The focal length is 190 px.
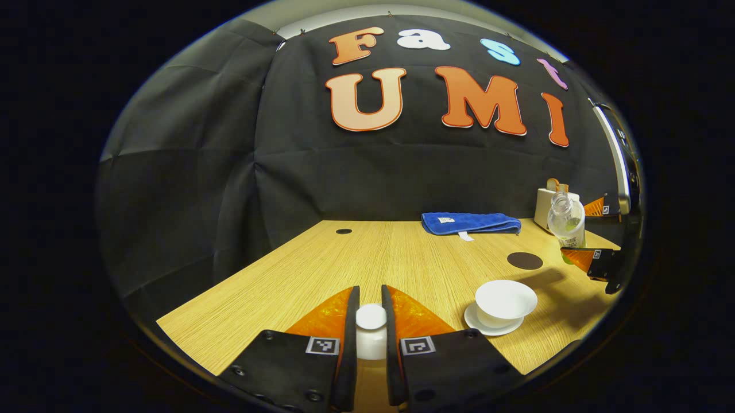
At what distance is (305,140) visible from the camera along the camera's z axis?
0.648 m

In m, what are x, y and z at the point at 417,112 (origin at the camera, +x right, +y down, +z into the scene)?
(0.179, -0.398, 0.559)

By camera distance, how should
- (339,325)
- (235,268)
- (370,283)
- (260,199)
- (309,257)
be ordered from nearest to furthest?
(339,325), (370,283), (309,257), (235,268), (260,199)

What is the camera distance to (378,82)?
0.542 m

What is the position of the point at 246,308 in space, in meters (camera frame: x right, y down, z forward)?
(-0.192, 0.178, 0.203)

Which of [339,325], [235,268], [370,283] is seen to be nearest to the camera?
[339,325]

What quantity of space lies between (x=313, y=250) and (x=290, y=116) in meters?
0.600

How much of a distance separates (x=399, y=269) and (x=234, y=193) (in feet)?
1.963

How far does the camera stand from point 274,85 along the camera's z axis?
0.546m

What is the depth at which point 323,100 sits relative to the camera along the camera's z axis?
593mm

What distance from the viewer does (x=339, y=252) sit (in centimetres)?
46.2

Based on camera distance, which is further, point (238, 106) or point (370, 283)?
point (238, 106)

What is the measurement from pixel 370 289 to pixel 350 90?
2.429ft

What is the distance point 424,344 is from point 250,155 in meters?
0.779

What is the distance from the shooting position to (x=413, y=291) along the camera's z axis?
285 millimetres

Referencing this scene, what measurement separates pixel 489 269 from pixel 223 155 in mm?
841

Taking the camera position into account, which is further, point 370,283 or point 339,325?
point 370,283

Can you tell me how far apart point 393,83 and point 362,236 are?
25.48 inches

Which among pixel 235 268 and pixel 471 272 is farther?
pixel 235 268

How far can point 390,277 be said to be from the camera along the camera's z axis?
0.338 metres

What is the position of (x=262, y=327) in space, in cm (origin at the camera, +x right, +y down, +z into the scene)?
(-14.4, 18.4, 17.1)

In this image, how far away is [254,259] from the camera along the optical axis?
617 mm

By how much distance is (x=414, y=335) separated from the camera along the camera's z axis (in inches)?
3.01
